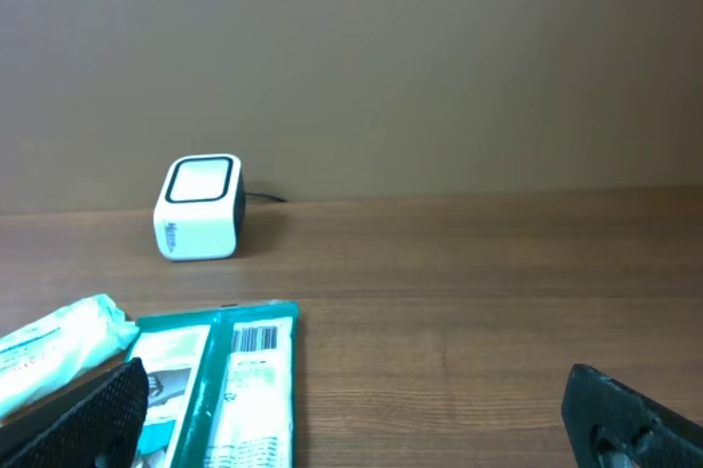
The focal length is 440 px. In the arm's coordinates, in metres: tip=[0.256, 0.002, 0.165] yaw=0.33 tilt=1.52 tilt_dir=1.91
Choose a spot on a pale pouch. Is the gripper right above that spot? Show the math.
Pale pouch: at (46, 351)
Where the gripper would land: below the image
Error right in the image ≈ -0.246 m
Error up in the image ≈ 0.178 m
Image right, in the arm's axes = (cos(yaw), sin(yaw)) = (cos(0.33), sin(0.33)) = (0.946, 0.324)
Image up, in the arm's axes = (-sin(yaw), cos(yaw)) = (-0.324, 0.946)
Move = error right × image right + error up × image up = -0.246 × (0.946, 0.324) + 0.178 × (-0.324, 0.946) = (-0.290, 0.089) m
Goal = tip + move = (0.256, 0.002) + (-0.290, 0.089) = (-0.034, 0.091) m
Length of the move = √((-0.290)² + 0.089²) = 0.303 m
Lined up (within 0.02 m)? 0.303 ≥ 0.02, so no
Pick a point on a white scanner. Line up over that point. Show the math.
White scanner: at (199, 206)
Where the gripper would land: below the image
Error right in the image ≈ -0.180 m
Error up in the image ≈ 0.365 m
Image right, in the arm's axes = (cos(yaw), sin(yaw)) = (cos(0.33), sin(0.33)) = (0.946, 0.324)
Image up, in the arm's axes = (-sin(yaw), cos(yaw)) = (-0.324, 0.946)
Move = error right × image right + error up × image up = -0.180 × (0.946, 0.324) + 0.365 × (-0.324, 0.946) = (-0.289, 0.287) m
Goal = tip + move = (0.256, 0.002) + (-0.289, 0.287) = (-0.033, 0.289) m
Length of the move = √((-0.289)² + 0.287²) = 0.407 m
Lined up to begin with (within 0.02 m)? 0.407 ≥ 0.02, so no
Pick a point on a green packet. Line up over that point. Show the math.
Green packet: at (229, 396)
Where the gripper would land: below the image
Error right in the image ≈ -0.093 m
Error up in the image ≈ 0.139 m
Image right, in the arm's axes = (cos(yaw), sin(yaw)) = (cos(0.33), sin(0.33)) = (0.946, 0.324)
Image up, in the arm's axes = (-sin(yaw), cos(yaw)) = (-0.324, 0.946)
Move = error right × image right + error up × image up = -0.093 × (0.946, 0.324) + 0.139 × (-0.324, 0.946) = (-0.133, 0.101) m
Goal = tip + move = (0.256, 0.002) + (-0.133, 0.101) = (0.123, 0.103) m
Length of the move = √((-0.133)² + 0.101²) = 0.167 m
Lined up to begin with (within 0.02 m)? 0.167 ≥ 0.02, so no
